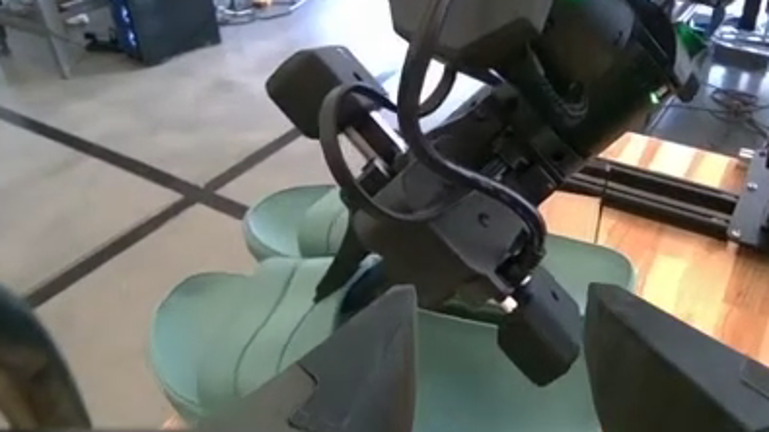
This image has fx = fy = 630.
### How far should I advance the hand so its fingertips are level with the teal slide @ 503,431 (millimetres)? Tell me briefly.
I'd say 150 mm.

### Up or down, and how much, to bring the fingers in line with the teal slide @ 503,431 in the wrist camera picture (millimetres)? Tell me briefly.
Target offset 151 mm down.

